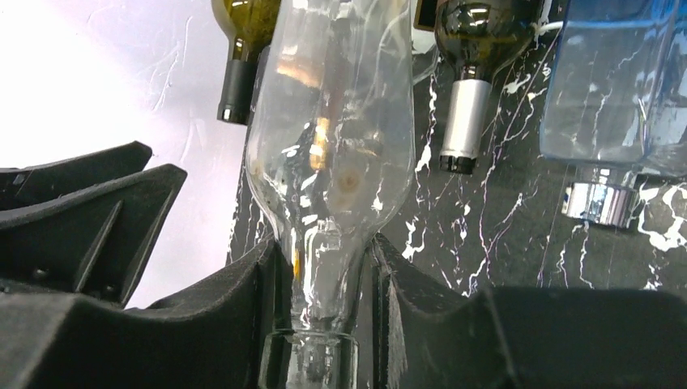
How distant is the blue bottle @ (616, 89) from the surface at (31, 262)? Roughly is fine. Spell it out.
twelve inches
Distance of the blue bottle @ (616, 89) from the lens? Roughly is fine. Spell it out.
seven inches
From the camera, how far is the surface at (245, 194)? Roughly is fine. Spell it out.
twenty-four inches
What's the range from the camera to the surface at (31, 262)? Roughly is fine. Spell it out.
six inches
